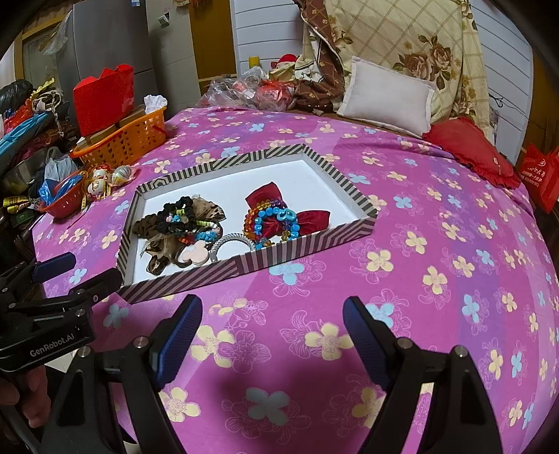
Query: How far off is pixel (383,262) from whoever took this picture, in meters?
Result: Roughly 0.246 m.
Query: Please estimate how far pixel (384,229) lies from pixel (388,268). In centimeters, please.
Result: ~7.0 cm
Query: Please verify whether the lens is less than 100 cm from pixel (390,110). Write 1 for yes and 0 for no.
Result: 1
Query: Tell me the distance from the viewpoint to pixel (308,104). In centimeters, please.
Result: It's 84.3 cm away.
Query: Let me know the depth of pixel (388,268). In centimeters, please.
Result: About 23.9 cm.
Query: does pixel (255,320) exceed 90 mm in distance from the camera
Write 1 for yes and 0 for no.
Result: 1
